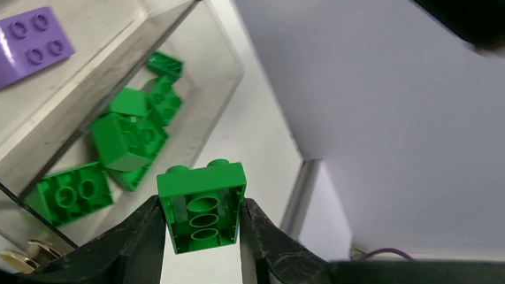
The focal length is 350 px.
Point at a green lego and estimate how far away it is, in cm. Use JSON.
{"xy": [201, 200], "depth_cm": 13.6}
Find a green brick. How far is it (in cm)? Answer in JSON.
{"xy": [117, 135], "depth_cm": 22.4}
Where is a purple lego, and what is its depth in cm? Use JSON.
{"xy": [11, 48], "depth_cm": 19.5}
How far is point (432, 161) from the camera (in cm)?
56.8
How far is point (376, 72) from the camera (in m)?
0.504
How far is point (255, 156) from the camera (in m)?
0.456
